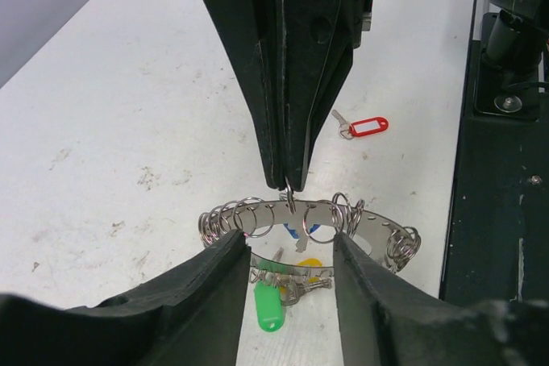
### In which direction, rightward or leftward from the camera, would a sideways sweep of the red-tagged key seen at (374, 125) bring it into contact with the green tag seen at (268, 294)?
leftward

### Discarding the one that sits higher in the picture, which of the red-tagged key seen at (374, 125) or the green tag seen at (268, 294) is kept?
the green tag

### For a vector drawn from the red-tagged key seen at (374, 125) to the green tag seen at (268, 294) in image coordinates, does its horizontal component point right or left?
left

